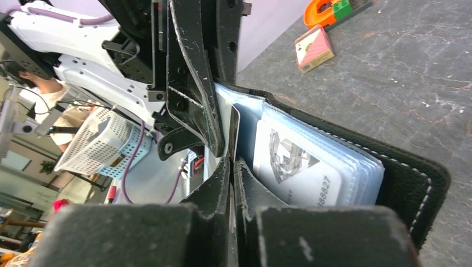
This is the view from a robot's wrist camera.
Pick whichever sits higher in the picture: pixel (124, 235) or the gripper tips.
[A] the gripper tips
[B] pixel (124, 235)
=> A
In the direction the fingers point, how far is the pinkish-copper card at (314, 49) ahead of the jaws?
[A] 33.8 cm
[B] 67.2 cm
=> A
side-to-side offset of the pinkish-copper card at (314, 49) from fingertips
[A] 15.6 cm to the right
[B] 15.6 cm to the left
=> A
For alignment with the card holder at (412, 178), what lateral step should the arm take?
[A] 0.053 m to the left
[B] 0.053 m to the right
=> B
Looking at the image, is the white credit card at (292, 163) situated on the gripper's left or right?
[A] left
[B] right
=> B
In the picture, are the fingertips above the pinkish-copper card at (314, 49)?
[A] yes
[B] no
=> B
